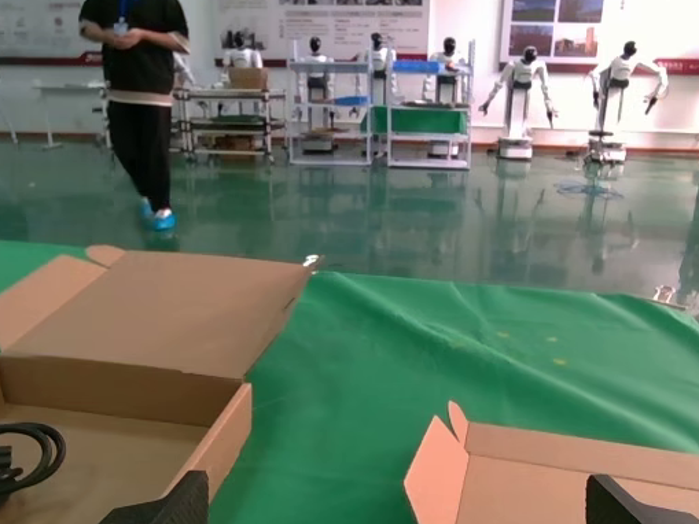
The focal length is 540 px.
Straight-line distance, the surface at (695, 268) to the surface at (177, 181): 4114 mm.
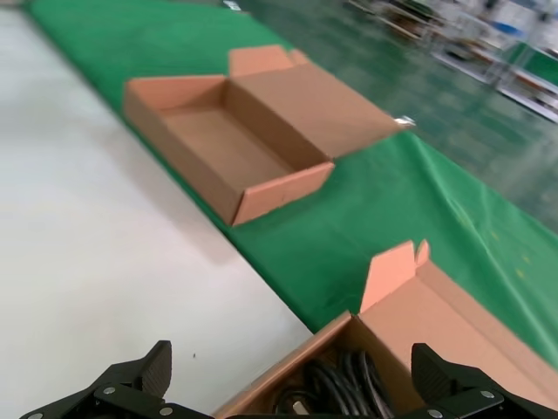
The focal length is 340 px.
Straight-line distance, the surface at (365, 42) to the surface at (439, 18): 1113 mm.
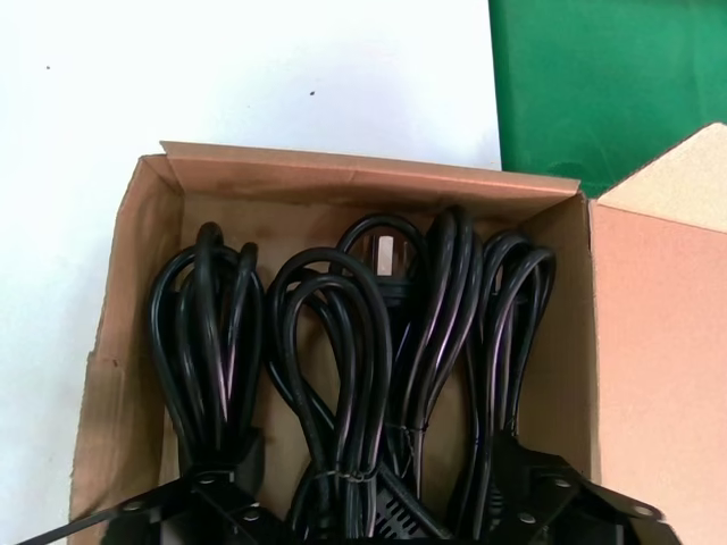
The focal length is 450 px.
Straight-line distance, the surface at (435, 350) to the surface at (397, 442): 43 mm.
